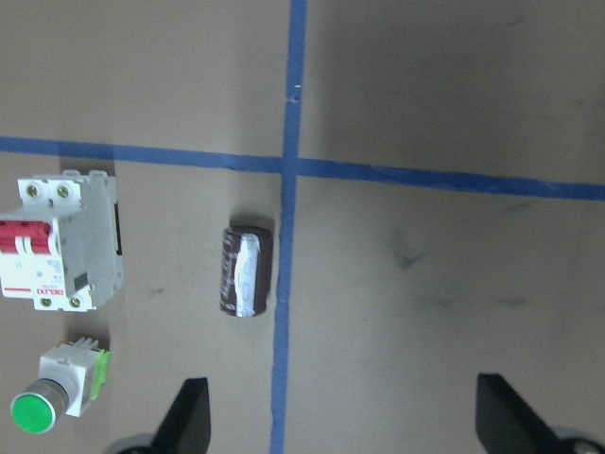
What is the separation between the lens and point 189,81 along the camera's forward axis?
0.268m

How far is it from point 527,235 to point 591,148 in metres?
0.064

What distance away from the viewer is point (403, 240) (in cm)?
28.2

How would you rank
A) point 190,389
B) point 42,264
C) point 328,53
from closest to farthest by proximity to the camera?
point 190,389 → point 42,264 → point 328,53

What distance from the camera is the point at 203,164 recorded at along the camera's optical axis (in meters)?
0.278

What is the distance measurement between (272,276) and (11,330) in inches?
7.57

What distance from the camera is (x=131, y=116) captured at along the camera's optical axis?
0.274 metres

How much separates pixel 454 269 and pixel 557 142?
0.324 feet

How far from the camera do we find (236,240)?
0.846 feet

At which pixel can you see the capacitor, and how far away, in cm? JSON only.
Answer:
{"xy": [246, 270], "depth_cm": 26.1}

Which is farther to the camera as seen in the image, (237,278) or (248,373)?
(248,373)

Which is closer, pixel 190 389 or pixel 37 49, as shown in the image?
pixel 190 389

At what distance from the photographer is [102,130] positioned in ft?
0.908

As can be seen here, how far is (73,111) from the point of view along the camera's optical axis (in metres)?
0.275

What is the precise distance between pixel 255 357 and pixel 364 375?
7.6 cm

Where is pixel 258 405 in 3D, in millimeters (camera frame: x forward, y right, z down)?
(312, -34, 128)

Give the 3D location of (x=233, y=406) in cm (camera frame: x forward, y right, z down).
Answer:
(31.3, -5.2, 12.9)

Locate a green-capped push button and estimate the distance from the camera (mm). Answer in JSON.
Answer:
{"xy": [57, 392], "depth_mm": 268}

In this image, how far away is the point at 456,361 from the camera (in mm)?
298
